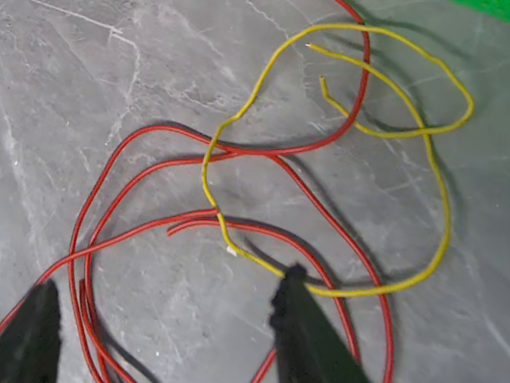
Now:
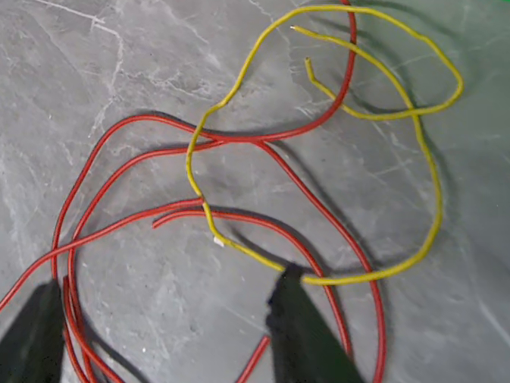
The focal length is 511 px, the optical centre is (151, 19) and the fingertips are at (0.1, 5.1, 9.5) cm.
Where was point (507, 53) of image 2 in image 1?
out of view
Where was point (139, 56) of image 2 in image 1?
[155, 67]
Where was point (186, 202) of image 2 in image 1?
[200, 212]
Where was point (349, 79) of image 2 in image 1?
[362, 97]
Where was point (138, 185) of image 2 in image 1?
[153, 193]
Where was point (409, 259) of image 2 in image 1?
[418, 274]
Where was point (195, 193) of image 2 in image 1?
[210, 204]
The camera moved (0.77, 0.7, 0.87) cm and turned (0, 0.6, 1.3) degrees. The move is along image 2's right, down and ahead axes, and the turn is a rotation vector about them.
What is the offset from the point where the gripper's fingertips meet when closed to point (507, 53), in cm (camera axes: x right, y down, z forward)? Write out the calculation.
Same point in image 1: out of view, so can't triangulate
Estimated depth ≈ 24.9 cm
Right of the camera = (x − centre x) × depth / focal length = (507 − 151) × 24.9 / 511 = 17.3 cm
Down from the camera = (y − centre y) × depth / focal length = (53 − 19) × 24.9 / 511 = 1.7 cm
From the fingertips = (right, down, depth) − fingertips = (17.3, 1.7, 24.9) − (0.1, 5.1, 9.5) = (17.2, -3.4, 15.4) cm
Between the fingers? no
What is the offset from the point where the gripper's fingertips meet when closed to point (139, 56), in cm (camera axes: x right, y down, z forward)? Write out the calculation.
Same point in image 1: (155, 67)
Lens distortion: small
Without the rotation = (155, 67) rotated by (0, -0.6, -1.3) degrees = (151, 67)
Disparity in x = 151 − 139 = 12 px
Pixels from centre = 151 − 151 = 0 px
Depth = (focal length × move right − pixels from centre × move ahead) / disparity = (511 × 0.77 − 0 × 0.87) / 12 = (393.47 − 0) / 12 = 393.47 / 12 = 32.8 cm
Right of the camera ≈ -0.8 cm
Down from the camera ≈ 2.2 cm
From the fingertips = (right, down, depth) − fingertips = (-0.8, 2.2, 32.8) − (0.1, 5.1, 9.5) = (-0.9, -2.9, 23.3) cm
Between the fingers? no
